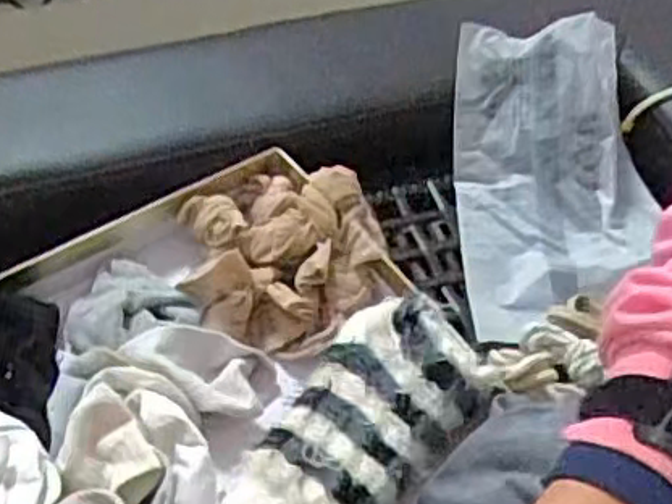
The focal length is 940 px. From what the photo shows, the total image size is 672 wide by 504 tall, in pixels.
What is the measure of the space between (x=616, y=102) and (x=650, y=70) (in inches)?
2.08

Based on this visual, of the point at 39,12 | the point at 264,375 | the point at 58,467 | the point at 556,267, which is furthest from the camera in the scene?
the point at 39,12

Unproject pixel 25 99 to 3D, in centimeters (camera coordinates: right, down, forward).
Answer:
(-23.5, -11.5, 70.4)

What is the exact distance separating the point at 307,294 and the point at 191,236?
9.9 cm

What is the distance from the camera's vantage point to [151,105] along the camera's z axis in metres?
0.722

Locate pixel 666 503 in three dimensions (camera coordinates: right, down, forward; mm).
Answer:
(111, 85, 323)

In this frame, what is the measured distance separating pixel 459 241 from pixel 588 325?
114 millimetres

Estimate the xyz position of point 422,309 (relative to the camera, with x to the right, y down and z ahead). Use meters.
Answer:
(0.052, 0.035, 0.578)

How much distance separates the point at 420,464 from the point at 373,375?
0.059 m

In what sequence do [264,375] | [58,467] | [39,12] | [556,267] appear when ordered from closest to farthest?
[58,467], [264,375], [556,267], [39,12]

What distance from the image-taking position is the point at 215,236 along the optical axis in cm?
63.6

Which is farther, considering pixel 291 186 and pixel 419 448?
pixel 291 186

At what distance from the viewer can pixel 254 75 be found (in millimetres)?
715

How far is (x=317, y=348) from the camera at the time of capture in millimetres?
609

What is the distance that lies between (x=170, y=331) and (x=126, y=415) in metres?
0.066

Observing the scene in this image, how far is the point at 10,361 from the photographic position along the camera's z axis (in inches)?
22.16

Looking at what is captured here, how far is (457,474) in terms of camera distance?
1.745ft

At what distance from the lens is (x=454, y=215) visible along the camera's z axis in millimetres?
721

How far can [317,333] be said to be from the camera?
61.3 centimetres

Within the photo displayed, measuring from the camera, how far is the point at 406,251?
0.703 meters

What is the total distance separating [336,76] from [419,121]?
72 mm

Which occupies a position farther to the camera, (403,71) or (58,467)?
(403,71)

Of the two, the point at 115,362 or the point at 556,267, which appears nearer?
the point at 115,362
